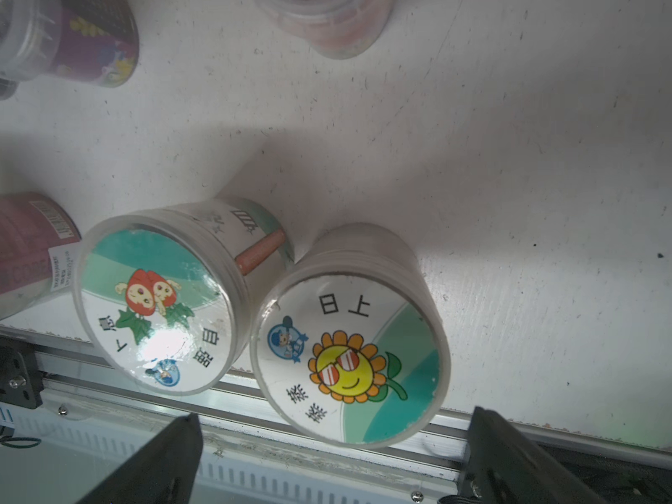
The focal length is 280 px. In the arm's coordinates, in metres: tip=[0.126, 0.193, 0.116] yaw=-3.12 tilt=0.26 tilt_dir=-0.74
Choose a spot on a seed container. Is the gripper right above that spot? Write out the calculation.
Seed container: at (350, 344)
Spot straight below the gripper: (325, 400)
Error right in the image ≈ 0.008 m
Error up in the image ≈ 0.023 m
Image right, in the arm's axes = (cos(yaw), sin(yaw)) = (cos(-3.12), sin(-3.12)) = (-1.000, -0.022)
Image up, in the arm's axes = (-sin(yaw), cos(yaw)) = (0.022, -1.000)
Move = error right × image right + error up × image up = 0.008 × (-1.000, -0.022) + 0.023 × (0.022, -1.000) = (-0.007, -0.023) m
Goal = tip + move = (0.126, 0.193) + (-0.007, -0.023) = (0.119, 0.170) m
Length of the move = √((-0.007)² + (-0.023)²) = 0.024 m
Lined up (within 0.02 m)? 0.024 ≥ 0.02, so no
